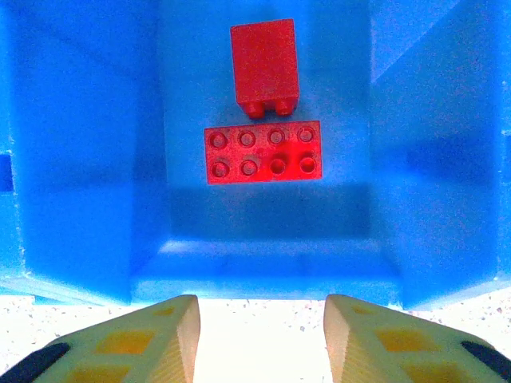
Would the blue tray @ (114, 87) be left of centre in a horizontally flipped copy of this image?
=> No.
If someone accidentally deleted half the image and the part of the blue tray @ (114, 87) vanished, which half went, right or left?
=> Left.
